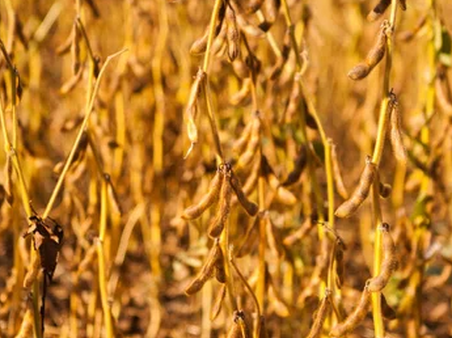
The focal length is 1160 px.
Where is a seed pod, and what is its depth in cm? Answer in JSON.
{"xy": [194, 108], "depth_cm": 71.3}
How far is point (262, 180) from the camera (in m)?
0.844
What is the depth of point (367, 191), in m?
0.716
